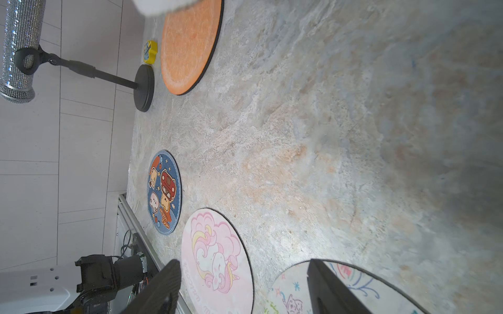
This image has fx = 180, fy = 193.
Prompt: The blue coaster at column 163, row 183 — how far ahead of the fingertips along the approach axis? Write numbers in words.
Response: Twenty-nine centimetres

Prompt: How far laterally do the gripper fingers have to travel to be aligned with the blue coaster at column 163, row 183? Write numbers in words.
Response: Left nineteen centimetres

